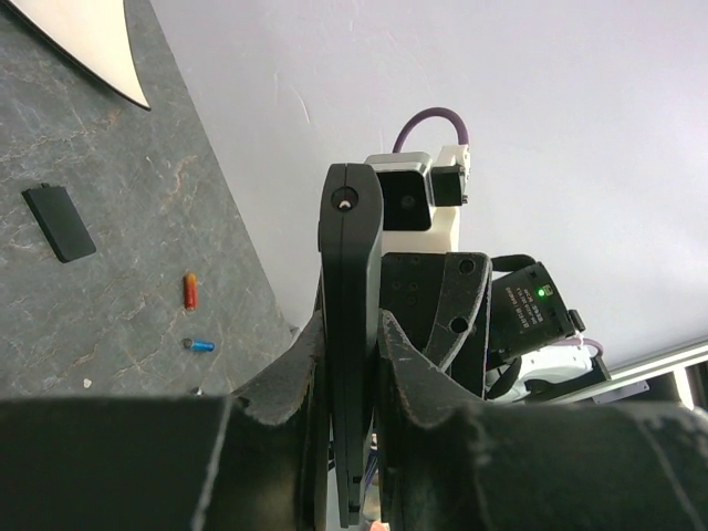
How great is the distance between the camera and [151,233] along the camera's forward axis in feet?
1.465

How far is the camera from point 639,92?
724 millimetres

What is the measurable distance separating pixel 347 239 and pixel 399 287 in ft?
0.510

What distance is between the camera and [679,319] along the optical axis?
0.812 m

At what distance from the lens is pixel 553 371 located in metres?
0.456

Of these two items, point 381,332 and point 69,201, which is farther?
point 69,201

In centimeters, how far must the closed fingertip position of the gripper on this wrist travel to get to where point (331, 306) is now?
5.9

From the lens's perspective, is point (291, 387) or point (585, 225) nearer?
point (291, 387)

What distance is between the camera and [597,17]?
701 millimetres

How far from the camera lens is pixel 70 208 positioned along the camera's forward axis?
0.338 metres

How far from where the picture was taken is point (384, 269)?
24.4cm

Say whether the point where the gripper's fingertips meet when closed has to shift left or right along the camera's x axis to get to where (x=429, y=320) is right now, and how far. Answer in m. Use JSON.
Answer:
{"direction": "right", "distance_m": 0.039}

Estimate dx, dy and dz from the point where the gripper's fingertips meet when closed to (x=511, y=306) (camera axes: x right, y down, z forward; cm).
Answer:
(10.2, 0.7, 13.6)

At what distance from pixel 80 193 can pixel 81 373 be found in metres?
0.157

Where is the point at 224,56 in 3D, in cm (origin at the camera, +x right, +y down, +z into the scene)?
(-23.0, -35.2, 72.2)

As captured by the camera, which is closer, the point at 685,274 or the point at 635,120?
the point at 635,120

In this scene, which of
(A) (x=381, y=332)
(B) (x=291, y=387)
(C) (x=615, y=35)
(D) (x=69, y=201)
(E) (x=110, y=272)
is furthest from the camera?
(C) (x=615, y=35)

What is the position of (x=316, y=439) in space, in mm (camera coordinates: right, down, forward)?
(-9, 36, 89)

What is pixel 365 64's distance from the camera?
0.726 m

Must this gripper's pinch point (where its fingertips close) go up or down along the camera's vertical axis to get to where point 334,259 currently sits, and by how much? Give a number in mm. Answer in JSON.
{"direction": "up", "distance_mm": 21}

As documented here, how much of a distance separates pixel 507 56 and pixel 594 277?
42.3cm

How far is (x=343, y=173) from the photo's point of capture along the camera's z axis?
97mm

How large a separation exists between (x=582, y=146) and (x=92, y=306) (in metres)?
0.762

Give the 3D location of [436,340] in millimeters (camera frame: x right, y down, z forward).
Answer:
(34, 33, 197)

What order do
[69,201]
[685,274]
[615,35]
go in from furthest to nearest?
[685,274]
[615,35]
[69,201]

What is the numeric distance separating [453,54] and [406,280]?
0.616 m

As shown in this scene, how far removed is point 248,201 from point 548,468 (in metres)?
0.777
